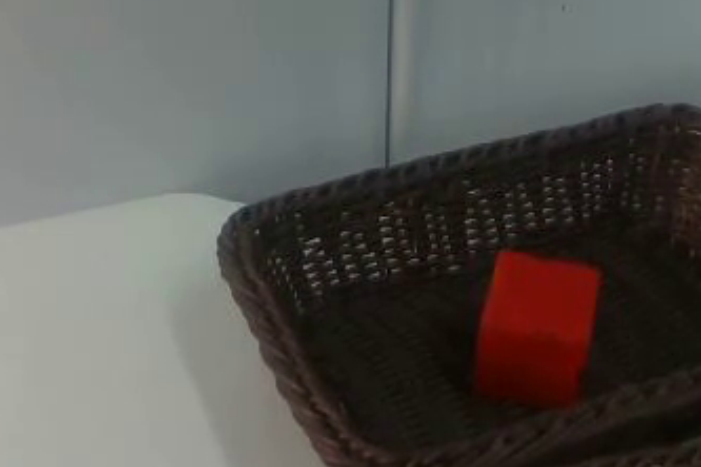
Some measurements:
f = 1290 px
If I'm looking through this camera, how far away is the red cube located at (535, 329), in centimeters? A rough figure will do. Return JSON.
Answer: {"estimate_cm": 56}
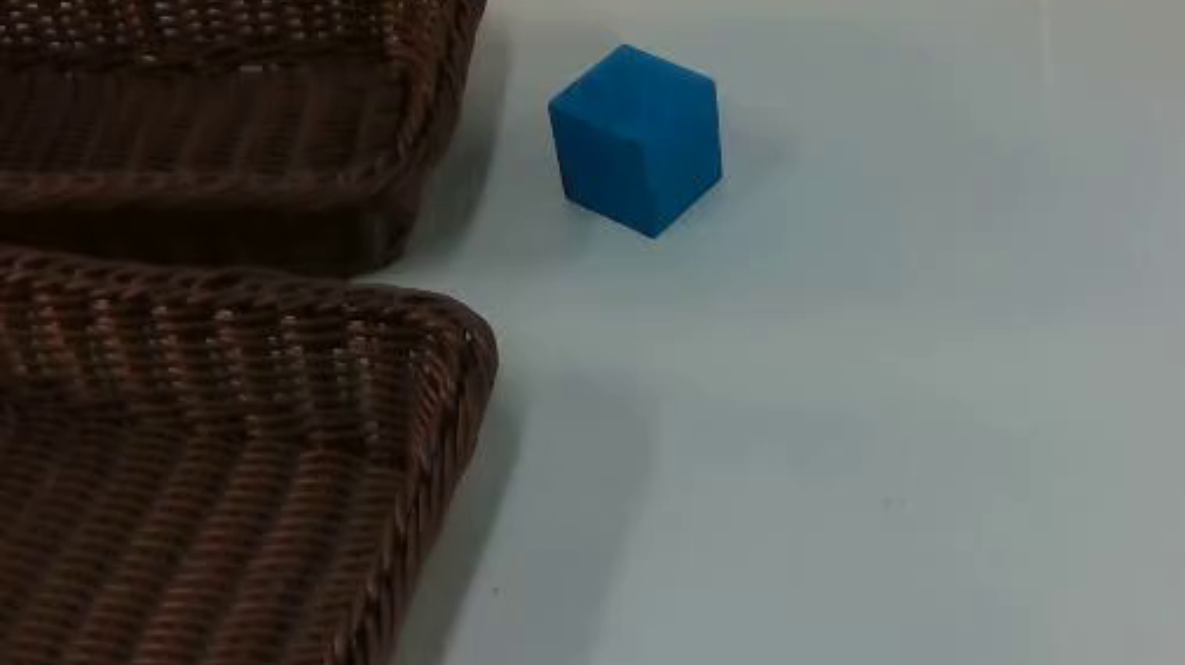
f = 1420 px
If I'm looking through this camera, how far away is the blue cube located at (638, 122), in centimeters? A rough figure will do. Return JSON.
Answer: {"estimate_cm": 56}
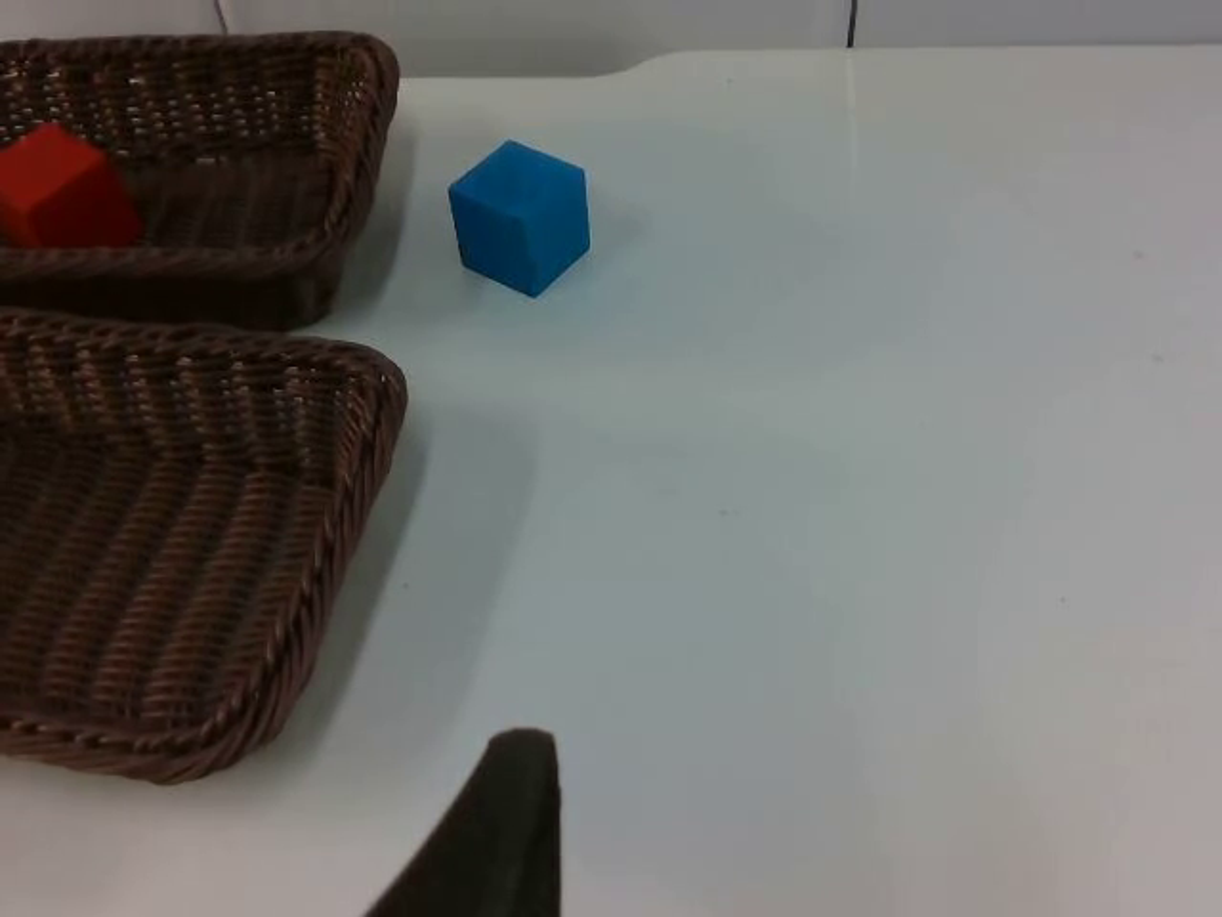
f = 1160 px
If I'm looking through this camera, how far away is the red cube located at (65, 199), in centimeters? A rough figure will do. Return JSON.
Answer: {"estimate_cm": 56}
